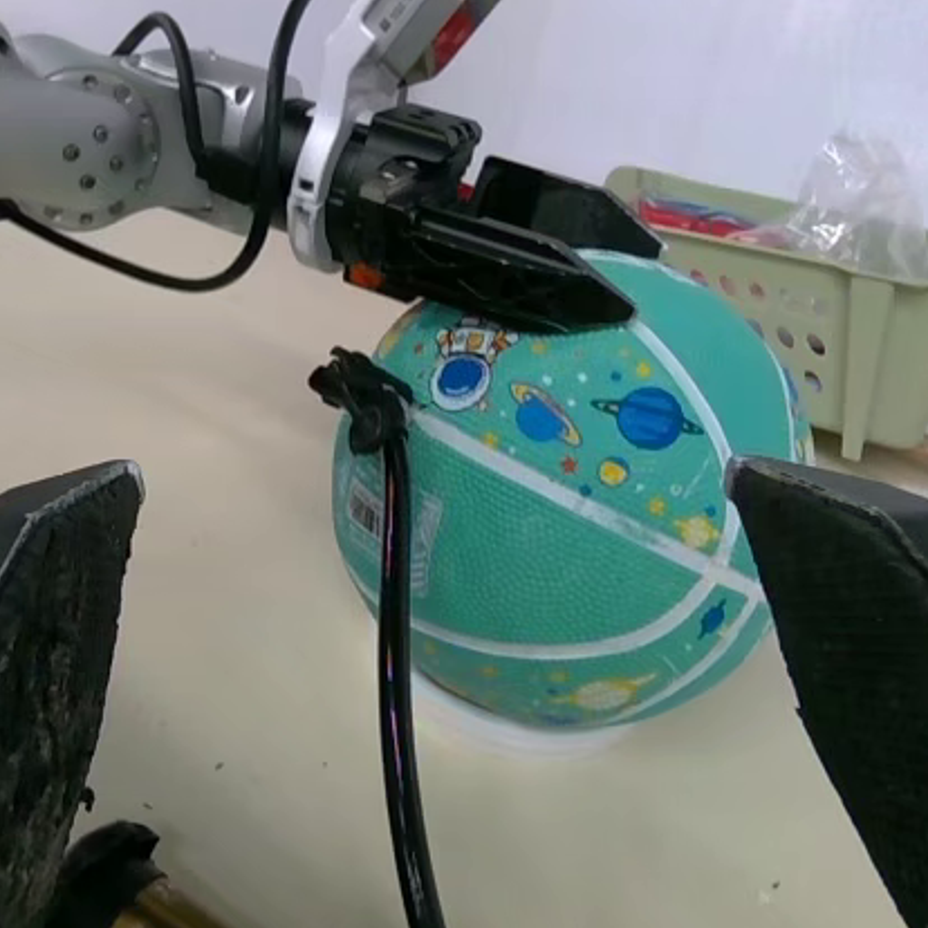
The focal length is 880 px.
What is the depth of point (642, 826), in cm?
28.8
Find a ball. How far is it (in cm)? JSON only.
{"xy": [586, 590], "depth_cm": 26.7}
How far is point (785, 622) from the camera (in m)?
0.091
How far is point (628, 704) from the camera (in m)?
0.287
